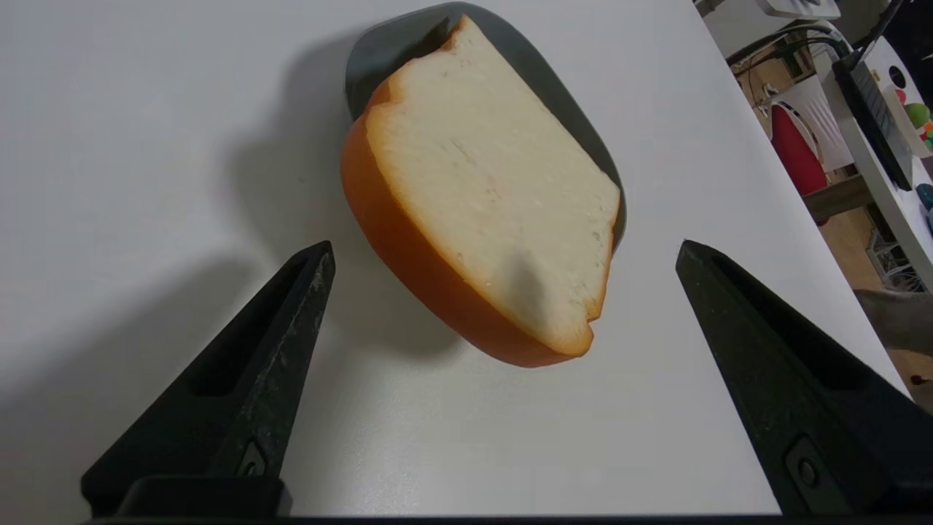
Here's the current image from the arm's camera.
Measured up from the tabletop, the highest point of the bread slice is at 0.05 metres.
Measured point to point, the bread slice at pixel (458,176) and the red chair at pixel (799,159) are 1.85 metres apart.
